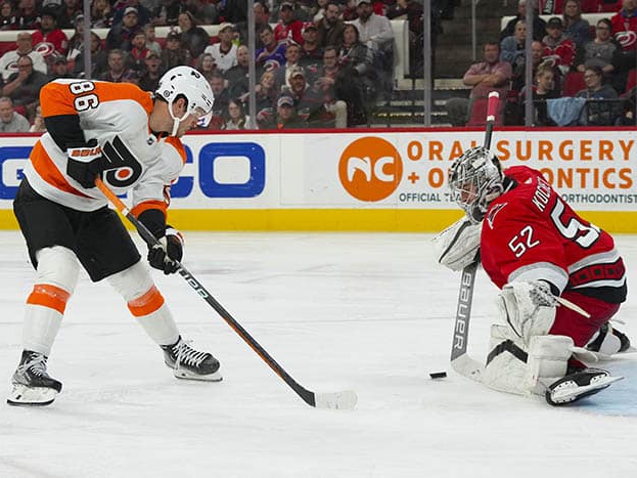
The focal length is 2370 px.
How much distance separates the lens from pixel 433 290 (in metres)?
11.6

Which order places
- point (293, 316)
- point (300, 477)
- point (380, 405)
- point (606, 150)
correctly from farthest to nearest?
point (606, 150) → point (293, 316) → point (380, 405) → point (300, 477)

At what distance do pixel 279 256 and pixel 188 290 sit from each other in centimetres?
276

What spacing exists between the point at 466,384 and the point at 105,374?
1.23 metres

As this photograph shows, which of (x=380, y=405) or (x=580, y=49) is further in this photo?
(x=580, y=49)

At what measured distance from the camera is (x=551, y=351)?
21.7 feet

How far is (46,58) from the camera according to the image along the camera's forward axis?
1962 centimetres

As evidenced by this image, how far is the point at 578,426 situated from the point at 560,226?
1.06 m

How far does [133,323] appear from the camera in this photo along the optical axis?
9715mm

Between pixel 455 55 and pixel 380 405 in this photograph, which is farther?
pixel 455 55

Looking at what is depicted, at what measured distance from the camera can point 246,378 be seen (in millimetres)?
7546

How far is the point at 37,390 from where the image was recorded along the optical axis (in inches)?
262

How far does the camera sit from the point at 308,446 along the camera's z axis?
5738 millimetres

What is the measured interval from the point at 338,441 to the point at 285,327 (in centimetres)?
367

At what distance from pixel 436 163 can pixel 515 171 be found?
424 inches

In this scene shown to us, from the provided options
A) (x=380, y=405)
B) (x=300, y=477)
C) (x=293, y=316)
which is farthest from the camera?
(x=293, y=316)

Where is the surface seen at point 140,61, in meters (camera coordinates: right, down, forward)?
(-1.44, -1.43, 19.17)

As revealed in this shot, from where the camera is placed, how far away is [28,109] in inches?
767

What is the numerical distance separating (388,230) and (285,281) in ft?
19.0

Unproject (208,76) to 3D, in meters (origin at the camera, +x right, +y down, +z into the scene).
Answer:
(-0.87, -1.28, 18.68)

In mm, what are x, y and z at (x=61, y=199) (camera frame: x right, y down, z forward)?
(-766, -119, 7079)

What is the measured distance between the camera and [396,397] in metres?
6.92

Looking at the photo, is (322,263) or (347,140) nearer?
(322,263)
